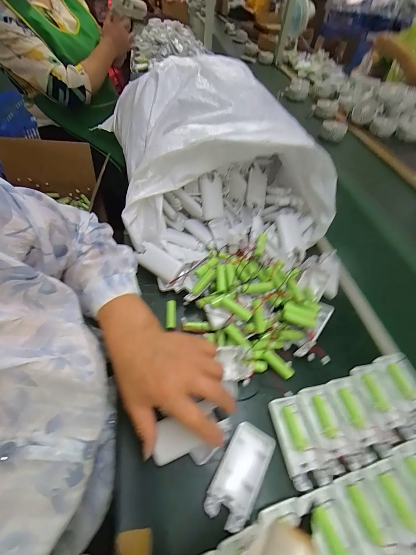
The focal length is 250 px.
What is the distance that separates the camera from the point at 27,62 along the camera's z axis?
72.8 centimetres

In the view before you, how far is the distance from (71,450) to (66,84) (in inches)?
38.43

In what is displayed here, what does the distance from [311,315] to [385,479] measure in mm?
206

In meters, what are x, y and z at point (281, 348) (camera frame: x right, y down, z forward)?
(0.114, 0.111, 0.390)

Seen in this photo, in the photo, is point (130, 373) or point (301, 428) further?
point (301, 428)

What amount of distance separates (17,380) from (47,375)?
2.0cm

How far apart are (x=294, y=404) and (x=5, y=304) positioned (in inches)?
13.67

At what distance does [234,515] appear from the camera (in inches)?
10.52

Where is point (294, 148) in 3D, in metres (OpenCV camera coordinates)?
(0.149, -0.224, 0.434)

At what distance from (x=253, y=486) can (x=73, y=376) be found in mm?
235

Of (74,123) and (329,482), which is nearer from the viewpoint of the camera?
(329,482)

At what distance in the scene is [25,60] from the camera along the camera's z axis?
0.729m

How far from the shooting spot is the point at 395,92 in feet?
3.135

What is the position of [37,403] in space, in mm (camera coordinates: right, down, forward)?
(-147, 109, 216)

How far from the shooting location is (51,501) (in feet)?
0.678

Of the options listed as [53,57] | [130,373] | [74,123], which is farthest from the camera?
[74,123]

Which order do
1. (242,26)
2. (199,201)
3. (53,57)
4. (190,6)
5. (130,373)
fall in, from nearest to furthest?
1. (130,373)
2. (199,201)
3. (53,57)
4. (242,26)
5. (190,6)

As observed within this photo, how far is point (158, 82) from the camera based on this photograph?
49.3 centimetres

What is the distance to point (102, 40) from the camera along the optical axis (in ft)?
2.795

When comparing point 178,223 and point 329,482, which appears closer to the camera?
point 329,482

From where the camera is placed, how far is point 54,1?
0.735 metres

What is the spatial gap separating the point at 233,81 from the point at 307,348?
1.875 ft

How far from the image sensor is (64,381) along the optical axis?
0.221m
